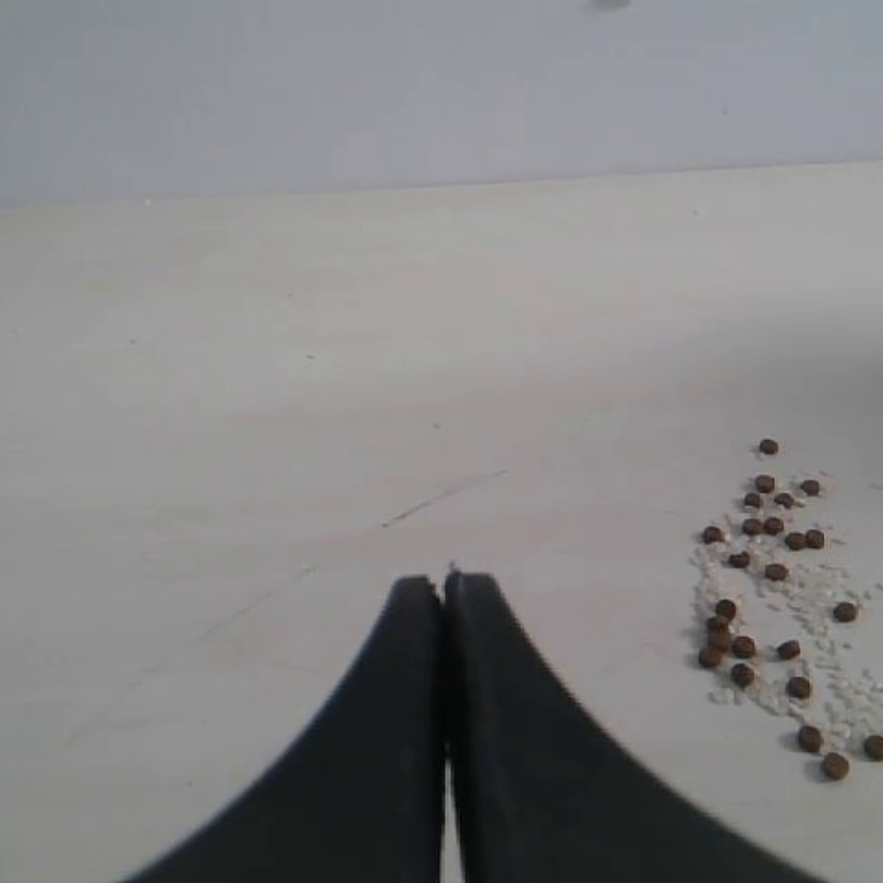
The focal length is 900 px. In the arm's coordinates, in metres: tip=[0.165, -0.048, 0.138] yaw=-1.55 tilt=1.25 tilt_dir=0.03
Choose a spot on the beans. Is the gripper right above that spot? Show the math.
Beans: pixel (775, 571)
Spot straight below the gripper: below the image
Gap right in the image: about 0.129 m
Gap up in the image: about 0.157 m
Image right, in the arm's axes = (cos(yaw), sin(yaw)) = (cos(-1.55), sin(-1.55)) = (0.021, -1.000)
Image up, in the arm's axes = (-sin(yaw), cos(yaw)) = (1.000, 0.021)
Move = gap right * image right + gap up * image up = 0.129 * (0.021, -1.000) + 0.157 * (1.000, 0.021) = (0.160, -0.126) m
New position = tip + move = (0.165, -0.048) + (0.160, -0.126) = (0.325, -0.174) m
Distance to move = sqrt(0.160^2 + (-0.126)^2) = 0.204 m
Lined up (within 0.02 m)? 0.204 >= 0.02, so no
